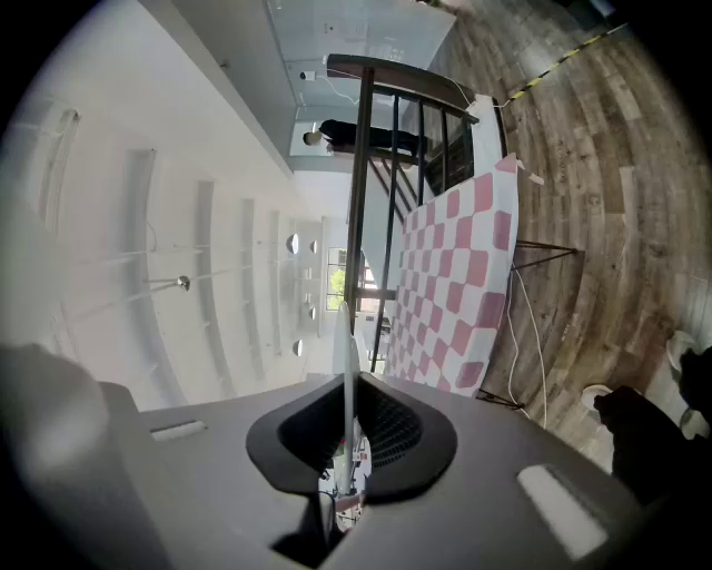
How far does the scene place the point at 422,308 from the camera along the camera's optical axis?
0.610 m

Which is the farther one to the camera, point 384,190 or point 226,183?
point 226,183

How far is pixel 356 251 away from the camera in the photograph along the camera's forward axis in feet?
3.044

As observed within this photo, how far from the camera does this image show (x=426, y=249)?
594 millimetres

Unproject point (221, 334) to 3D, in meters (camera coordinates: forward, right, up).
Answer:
(3.057, -2.962, -1.005)

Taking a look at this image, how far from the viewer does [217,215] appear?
103.49 inches

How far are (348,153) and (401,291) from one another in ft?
7.281

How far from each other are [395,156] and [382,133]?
1.680 metres

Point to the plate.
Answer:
[349,367]

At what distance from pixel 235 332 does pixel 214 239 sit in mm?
2263

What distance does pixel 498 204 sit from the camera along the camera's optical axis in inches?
10.74

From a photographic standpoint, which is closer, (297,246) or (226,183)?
(226,183)

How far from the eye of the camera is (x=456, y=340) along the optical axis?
400 millimetres

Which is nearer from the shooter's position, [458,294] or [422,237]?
[458,294]

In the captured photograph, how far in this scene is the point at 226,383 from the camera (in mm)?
3117

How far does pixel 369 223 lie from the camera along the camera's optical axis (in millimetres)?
2309

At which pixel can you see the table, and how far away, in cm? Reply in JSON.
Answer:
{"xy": [456, 278], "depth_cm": 42.0}

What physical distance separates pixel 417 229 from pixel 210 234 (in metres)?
3.599

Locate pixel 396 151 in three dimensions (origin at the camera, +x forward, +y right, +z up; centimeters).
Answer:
(85.8, 24.6, 84.6)
